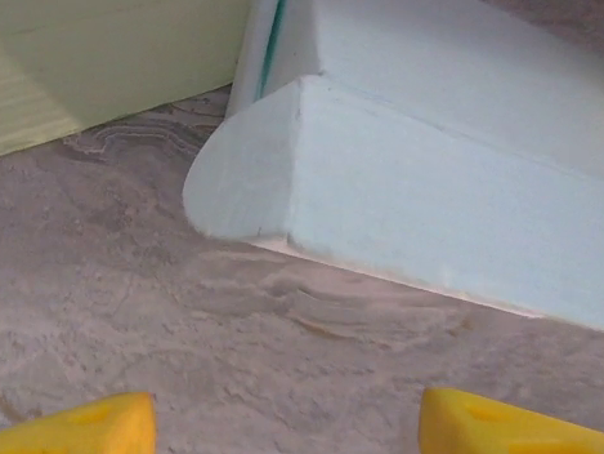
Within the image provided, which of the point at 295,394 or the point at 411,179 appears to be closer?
the point at 411,179

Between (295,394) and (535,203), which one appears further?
(295,394)

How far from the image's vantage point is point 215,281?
7.06 inches

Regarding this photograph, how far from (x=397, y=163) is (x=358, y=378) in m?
0.12

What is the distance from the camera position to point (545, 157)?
117 mm

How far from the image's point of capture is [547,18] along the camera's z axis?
0.26 meters

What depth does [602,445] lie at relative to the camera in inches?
2.72

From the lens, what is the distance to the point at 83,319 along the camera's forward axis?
16.2 centimetres

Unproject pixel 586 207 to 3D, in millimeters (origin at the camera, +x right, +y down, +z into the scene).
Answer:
(64, -5, 117)

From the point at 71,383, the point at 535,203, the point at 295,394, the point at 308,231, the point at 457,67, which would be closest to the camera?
the point at 308,231

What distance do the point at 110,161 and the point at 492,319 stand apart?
0.17 meters

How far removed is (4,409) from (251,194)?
11.6 cm

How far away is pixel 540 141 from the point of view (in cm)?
12.2

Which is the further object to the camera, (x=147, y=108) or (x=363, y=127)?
(x=147, y=108)

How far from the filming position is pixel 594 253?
11.3 centimetres

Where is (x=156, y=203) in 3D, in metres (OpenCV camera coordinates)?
(-0.052, -0.009, 0.178)

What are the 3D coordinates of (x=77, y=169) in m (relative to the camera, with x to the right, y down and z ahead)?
(-0.078, -0.020, 0.171)

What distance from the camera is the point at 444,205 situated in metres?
0.10

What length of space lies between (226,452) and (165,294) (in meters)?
0.06

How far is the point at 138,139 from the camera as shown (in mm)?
180

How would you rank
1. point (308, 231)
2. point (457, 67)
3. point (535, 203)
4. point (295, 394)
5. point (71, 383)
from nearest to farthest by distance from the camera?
point (308, 231) → point (535, 203) → point (457, 67) → point (71, 383) → point (295, 394)

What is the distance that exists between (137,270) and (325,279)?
0.227 feet

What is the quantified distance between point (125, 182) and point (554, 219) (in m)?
0.13
